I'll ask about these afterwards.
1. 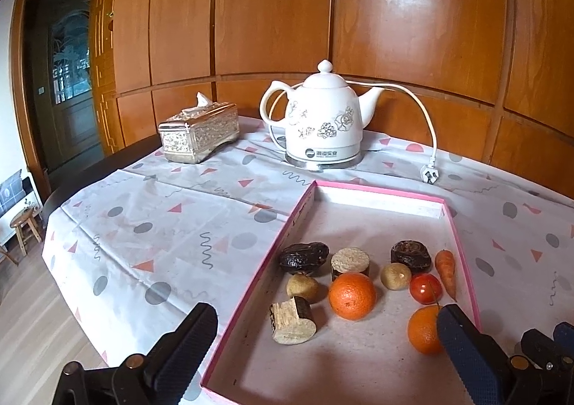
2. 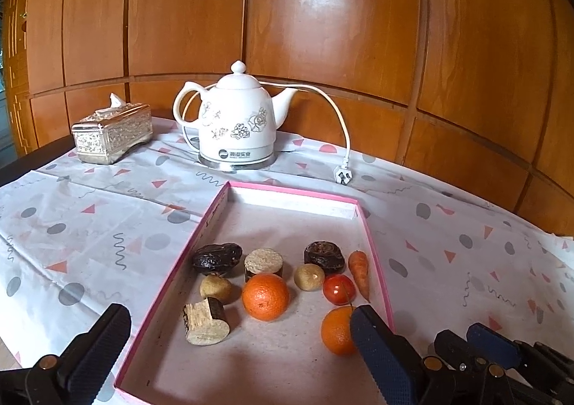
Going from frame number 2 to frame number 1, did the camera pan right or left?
left

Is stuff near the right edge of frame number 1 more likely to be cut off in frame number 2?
no

